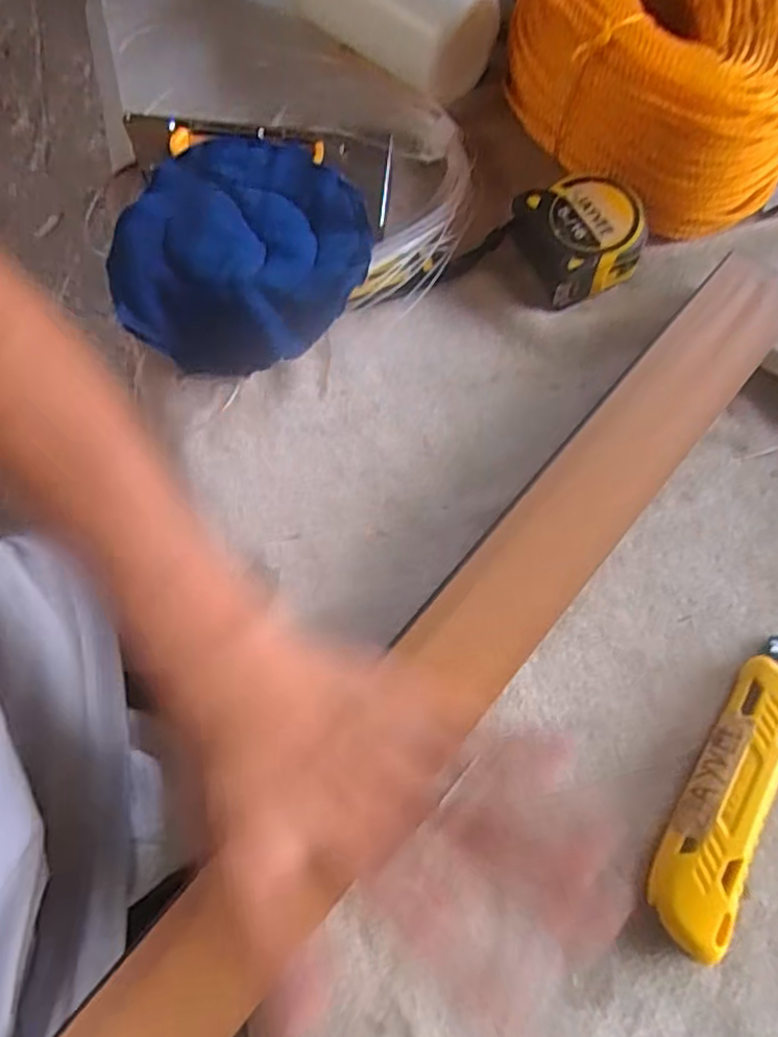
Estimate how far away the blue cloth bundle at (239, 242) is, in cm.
40.4
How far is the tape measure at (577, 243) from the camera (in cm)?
39.8
